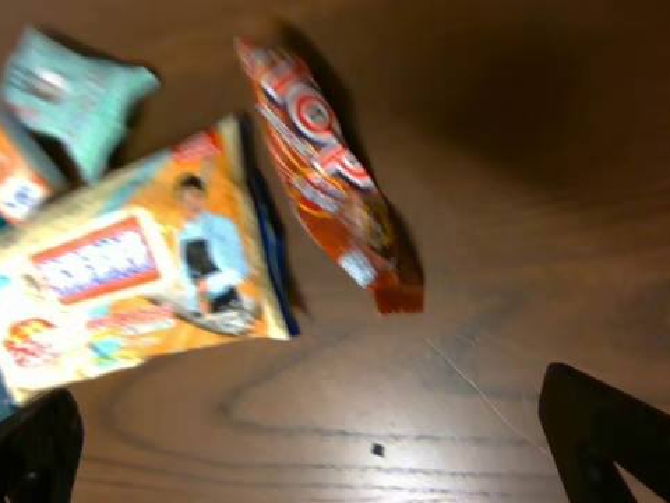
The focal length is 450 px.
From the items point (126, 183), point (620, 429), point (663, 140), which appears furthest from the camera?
point (126, 183)

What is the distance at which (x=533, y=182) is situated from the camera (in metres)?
0.231

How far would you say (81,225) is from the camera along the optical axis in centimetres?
26.0

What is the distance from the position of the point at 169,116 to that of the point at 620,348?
0.286m

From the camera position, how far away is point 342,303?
0.843 feet

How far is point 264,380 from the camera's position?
270 millimetres

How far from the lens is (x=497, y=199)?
9.26 inches

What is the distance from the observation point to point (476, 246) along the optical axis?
23.8 cm

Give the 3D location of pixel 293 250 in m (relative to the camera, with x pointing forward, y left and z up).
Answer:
(0.266, 0.025, 0.000)

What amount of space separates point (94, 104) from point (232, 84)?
96 millimetres

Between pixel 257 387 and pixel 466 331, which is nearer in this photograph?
pixel 466 331

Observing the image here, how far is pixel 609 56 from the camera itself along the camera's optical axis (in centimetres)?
22.2

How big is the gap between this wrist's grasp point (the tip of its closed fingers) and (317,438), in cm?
18.1

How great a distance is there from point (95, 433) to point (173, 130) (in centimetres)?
21.9

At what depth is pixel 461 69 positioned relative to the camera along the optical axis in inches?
9.48

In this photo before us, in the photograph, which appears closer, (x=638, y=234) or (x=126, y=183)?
(x=638, y=234)

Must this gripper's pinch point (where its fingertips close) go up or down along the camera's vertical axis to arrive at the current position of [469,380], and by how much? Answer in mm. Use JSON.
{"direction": "down", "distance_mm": 31}

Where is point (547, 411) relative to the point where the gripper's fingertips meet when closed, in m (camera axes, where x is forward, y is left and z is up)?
(0.001, -0.052, 0.002)

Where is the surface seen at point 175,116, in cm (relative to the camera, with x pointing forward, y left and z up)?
(29.1, 10.6, 8.9)

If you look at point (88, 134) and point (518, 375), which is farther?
point (88, 134)

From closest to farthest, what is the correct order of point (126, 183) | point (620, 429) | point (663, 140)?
point (620, 429) → point (663, 140) → point (126, 183)

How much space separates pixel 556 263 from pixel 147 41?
28.7 cm

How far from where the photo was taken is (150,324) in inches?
10.45

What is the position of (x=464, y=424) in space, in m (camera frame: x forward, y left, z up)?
(0.238, -0.065, -0.088)

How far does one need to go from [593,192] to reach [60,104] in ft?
1.052

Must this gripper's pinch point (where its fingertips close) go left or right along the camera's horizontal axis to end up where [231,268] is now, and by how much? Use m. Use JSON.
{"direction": "left", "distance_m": 0.050}
